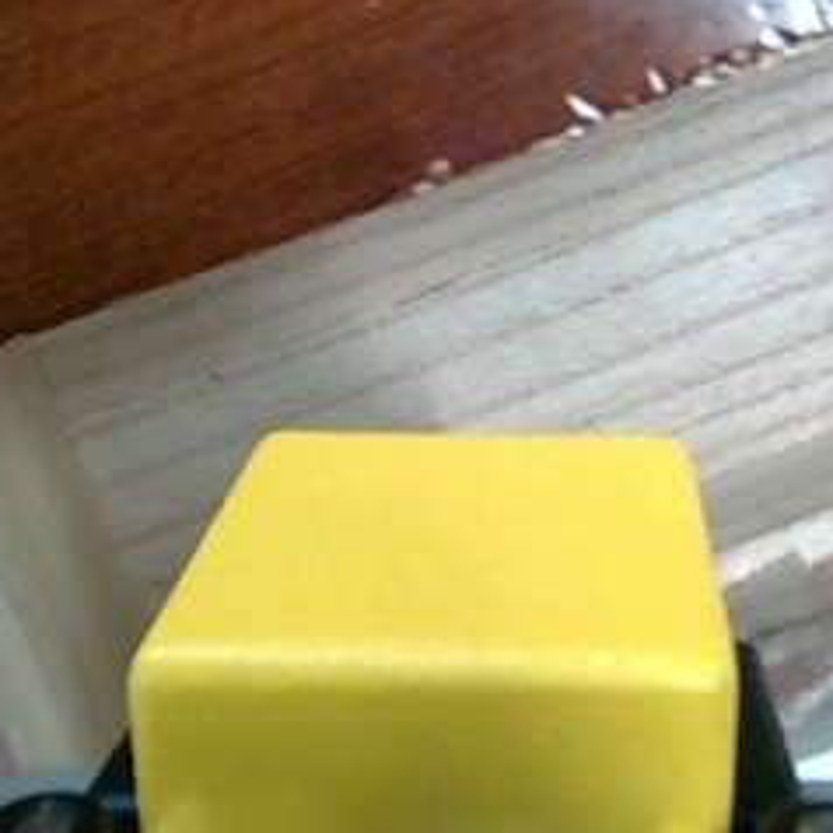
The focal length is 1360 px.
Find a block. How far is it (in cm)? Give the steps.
Position in the image: (439, 680)
Opposite edges: (138, 745), (733, 745)
Span in pixels = 733 - 138 = 595 px
Actual span ≈ 5.1 cm
Depth = focal length * actual span / span in pixels = 1360 * 5.1 / 595 = 11.7 cm
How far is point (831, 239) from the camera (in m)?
0.273
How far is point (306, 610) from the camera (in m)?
0.122
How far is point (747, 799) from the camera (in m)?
0.122
